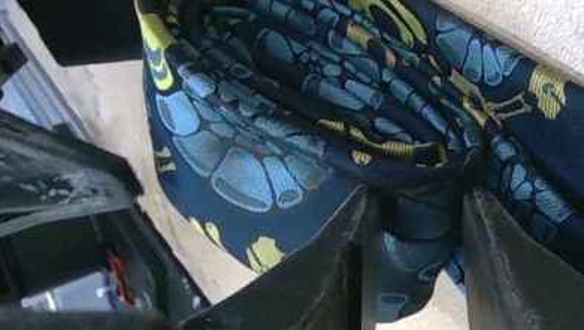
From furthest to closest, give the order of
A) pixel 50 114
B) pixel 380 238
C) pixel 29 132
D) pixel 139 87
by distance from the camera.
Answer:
pixel 50 114, pixel 139 87, pixel 29 132, pixel 380 238

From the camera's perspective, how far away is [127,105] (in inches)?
16.15

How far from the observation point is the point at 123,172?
0.599 ft

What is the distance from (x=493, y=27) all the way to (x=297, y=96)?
4.9 cm

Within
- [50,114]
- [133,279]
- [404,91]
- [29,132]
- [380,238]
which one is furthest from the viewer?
[50,114]

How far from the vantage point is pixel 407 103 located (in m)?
0.153

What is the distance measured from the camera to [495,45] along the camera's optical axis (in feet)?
0.443

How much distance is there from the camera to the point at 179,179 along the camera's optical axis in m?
0.176

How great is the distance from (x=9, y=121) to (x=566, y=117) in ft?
0.441

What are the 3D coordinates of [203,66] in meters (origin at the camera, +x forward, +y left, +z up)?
(0.156, 0.019, 0.023)

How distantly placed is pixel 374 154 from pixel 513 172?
30mm

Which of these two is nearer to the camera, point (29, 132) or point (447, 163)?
point (447, 163)

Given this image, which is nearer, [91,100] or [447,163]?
[447,163]

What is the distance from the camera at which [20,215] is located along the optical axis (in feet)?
0.635

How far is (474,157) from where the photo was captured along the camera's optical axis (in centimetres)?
13.8

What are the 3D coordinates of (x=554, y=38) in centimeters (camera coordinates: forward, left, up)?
(12.5, -5.4, 2.6)

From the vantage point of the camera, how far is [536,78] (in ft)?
0.415

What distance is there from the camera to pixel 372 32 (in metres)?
0.163

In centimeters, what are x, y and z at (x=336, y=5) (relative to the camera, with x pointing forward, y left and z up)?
(17.1, -1.2, 4.2)

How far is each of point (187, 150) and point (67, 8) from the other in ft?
0.357

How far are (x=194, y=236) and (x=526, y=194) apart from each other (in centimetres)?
26.7

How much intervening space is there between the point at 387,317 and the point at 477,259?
54mm
